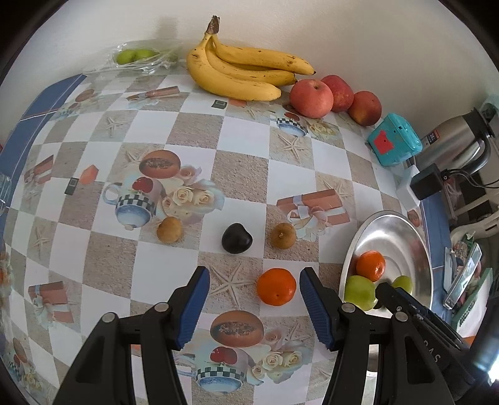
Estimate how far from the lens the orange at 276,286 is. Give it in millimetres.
Approximately 160 millimetres.
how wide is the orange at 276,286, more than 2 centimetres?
yes
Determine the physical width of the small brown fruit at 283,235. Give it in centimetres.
2.6 centimetres or so.
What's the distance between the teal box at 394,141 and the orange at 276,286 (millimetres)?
approx 312 millimetres
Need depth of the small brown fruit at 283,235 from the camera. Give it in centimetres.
That's 18.3 centimetres.
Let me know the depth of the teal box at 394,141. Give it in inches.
I'd estimate 9.7 inches.
